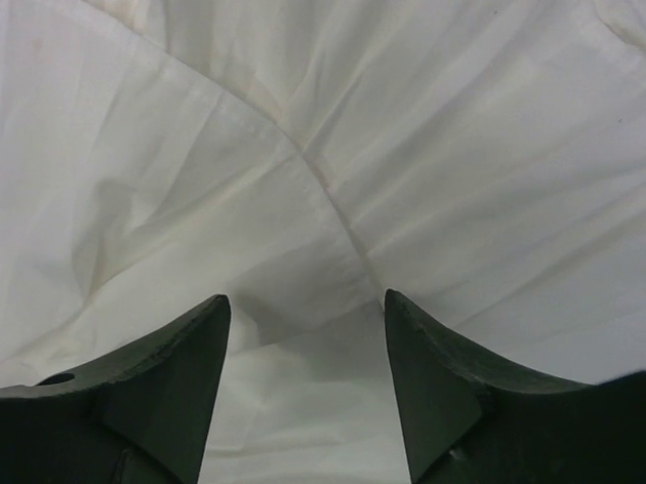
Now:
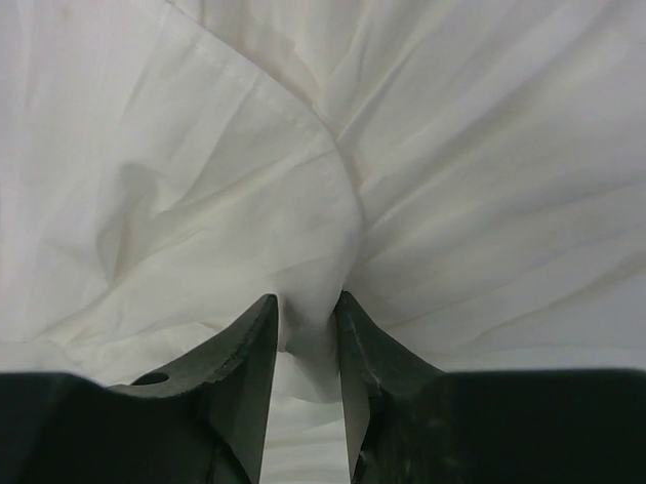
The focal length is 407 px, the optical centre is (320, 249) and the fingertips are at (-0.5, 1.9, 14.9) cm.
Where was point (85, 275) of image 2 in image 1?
[60, 293]
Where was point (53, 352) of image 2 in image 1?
[26, 373]
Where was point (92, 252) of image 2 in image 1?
[68, 268]
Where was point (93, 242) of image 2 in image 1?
[69, 257]
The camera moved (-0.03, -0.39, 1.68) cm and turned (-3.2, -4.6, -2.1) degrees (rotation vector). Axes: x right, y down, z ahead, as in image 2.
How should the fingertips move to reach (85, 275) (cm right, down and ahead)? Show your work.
Same point in image 1: (60, 293)
Lens distortion: small
Corrected for the turn = (60, 293) rotated by (3.2, 4.6, 2.1) degrees = (104, 260)
Shift in x = 104 − 85 = 19 px
Pixels from centre = 104 − 320 = -216 px
Depth = (focal length × move right − pixels from centre × move ahead) / shift = (407 × (-0.03) − (-216) × 1.68) / 19 = (-12.21 − (-362.88)) / 19 = 350.67 / 19 = 18.5 cm
Right of the camera = (x − centre x) × depth / focal length = (85 − 320) × 18.5 / 407 = -10.7 cm
Down from the camera = (y − centre y) × depth / focal length = (275 − 249) × 18.5 / 407 = 1.2 cm
Offset = (right, down, depth) − fingertips = (-10.7, 1.2, 18.5) − (-0.5, 1.9, 14.9) = (-10.2, -0.7, 3.6) cm
Between the fingers? no
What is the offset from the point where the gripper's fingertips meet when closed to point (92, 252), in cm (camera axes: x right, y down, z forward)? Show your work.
Same point in image 1: (68, 268)
Lens distortion: small
Corrected for the turn = (68, 268) rotated by (3.2, 4.6, 2.1) degrees = (111, 237)
Shift in x = 111 − 92 = 19 px
Pixels from centre = 111 − 320 = -209 px
Depth = (focal length × move right − pixels from centre × move ahead) / shift = (407 × (-0.03) − (-209) × 1.68) / 19 = (-12.21 − (-351.12)) / 19 = 338.91 / 19 = 17.8 cm
Right of the camera = (x − centre x) × depth / focal length = (92 − 320) × 17.8 / 407 = -10.0 cm
Down from the camera = (y − centre y) × depth / focal length = (252 − 249) × 17.8 / 407 = 0.1 cm
Offset = (right, down, depth) − fingertips = (-10.0, 0.1, 17.8) − (-0.5, 1.9, 14.9) = (-9.5, -1.8, 2.9) cm
Between the fingers? no
